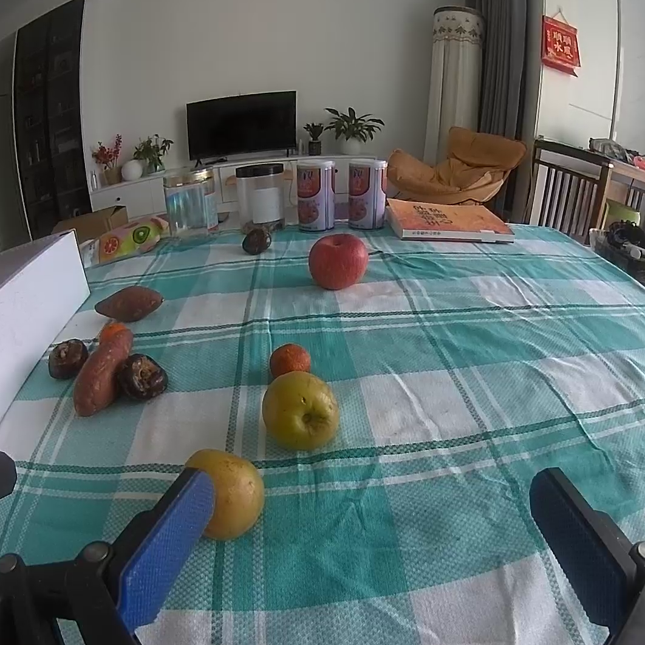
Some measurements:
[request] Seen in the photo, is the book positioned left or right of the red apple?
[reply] right
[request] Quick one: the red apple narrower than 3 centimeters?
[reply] no
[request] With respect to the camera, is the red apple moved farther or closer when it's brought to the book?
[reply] farther
